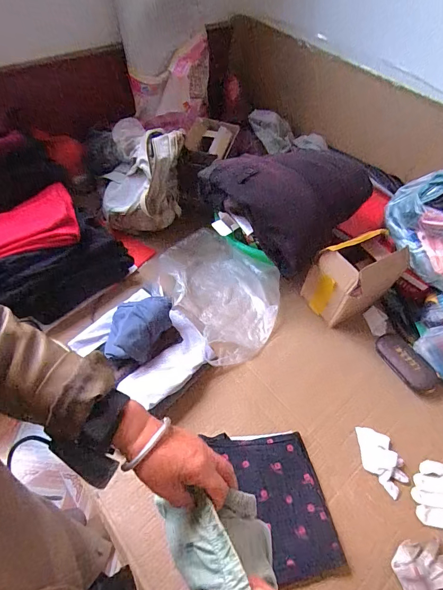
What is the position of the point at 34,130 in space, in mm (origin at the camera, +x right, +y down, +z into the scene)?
(-628, -553, 1188)

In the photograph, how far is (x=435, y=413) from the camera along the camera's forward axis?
34.02 inches

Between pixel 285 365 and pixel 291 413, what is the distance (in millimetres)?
121

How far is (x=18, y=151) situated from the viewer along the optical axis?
1.055 m

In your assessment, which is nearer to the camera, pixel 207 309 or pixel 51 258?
pixel 51 258

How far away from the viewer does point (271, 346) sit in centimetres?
95.0

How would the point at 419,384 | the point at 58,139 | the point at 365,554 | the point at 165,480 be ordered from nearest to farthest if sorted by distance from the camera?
the point at 165,480, the point at 365,554, the point at 419,384, the point at 58,139

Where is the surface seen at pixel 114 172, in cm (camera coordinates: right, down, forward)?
(-36.6, -41.9, 121.1)

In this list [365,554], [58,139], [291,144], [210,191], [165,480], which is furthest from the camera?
[291,144]

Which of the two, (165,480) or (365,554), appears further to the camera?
(365,554)

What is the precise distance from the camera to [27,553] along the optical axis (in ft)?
0.736

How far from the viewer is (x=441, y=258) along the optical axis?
2.928 ft

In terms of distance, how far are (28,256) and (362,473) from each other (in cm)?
95.2

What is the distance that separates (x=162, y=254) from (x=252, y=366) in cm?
43.8

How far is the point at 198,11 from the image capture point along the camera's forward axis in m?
1.292

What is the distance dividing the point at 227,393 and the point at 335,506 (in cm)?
33.1

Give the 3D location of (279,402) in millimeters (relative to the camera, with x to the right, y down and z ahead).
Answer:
(144, 267, 875)

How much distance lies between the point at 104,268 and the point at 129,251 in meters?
0.103

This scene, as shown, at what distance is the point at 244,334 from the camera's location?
3.182 ft

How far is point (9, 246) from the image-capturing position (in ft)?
2.944

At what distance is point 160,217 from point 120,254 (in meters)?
0.177

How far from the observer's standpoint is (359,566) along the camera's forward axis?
0.680m

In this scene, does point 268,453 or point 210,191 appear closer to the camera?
point 268,453
